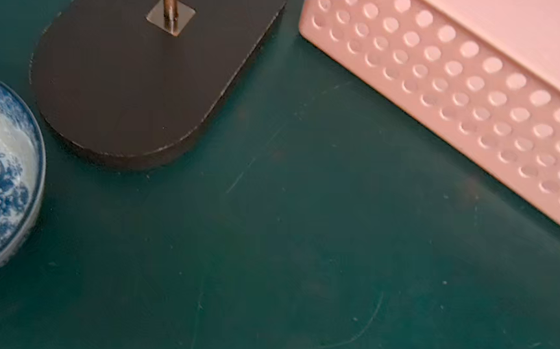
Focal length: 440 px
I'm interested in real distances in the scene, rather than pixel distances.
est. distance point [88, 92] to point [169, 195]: 77 millimetres
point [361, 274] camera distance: 267 millimetres
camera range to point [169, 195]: 263 millimetres
